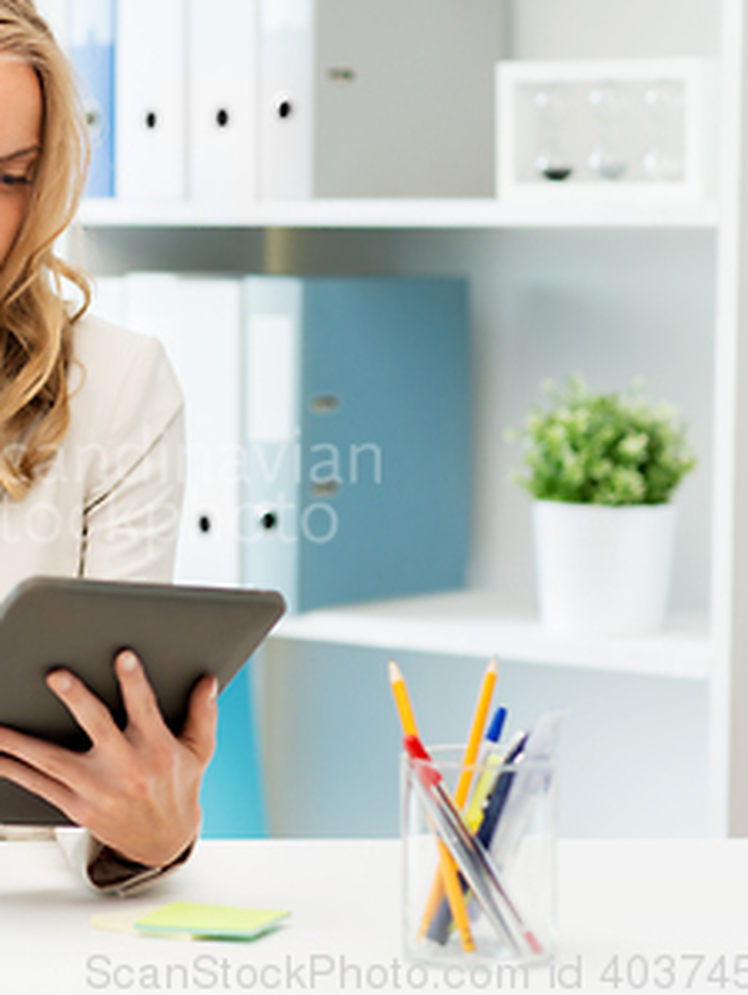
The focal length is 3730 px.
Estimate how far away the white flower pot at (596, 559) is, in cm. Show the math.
Opposite edges: (535, 564), (671, 564)
Physical size across the view ≈ 9.8 cm
Size in the image = 671 - 535 = 136 px
Depth = focal length · physical size / size in the image = 3730 · 9.8 / 136 = 268.8 cm
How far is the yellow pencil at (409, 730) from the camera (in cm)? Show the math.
Opposite edges: (405, 680), (460, 940)
Physical size across the view ≈ 13.3 cm
Size in the image = √((460 - 405)² + (940 - 680)²) = 266 px
Depth = focal length · physical size / size in the image = 3730 · 13.3 / 266 = 186.5 cm
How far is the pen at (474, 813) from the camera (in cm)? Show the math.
Opposite edges: (501, 710), (446, 928)
Physical size across the view ≈ 11.2 cm
Size in the image = √((501 - 446)² + (928 - 710)²) = 225 px
Depth = focal length · physical size / size in the image = 3730 · 11.2 / 225 = 185.7 cm
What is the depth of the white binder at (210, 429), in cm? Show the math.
Opposite edges: (177, 275), (177, 581)
Physical size across the view ≈ 23.7 cm
Size in the image = 581 - 275 = 306 px
Depth = focal length · physical size / size in the image = 3730 · 23.7 / 306 = 288.9 cm
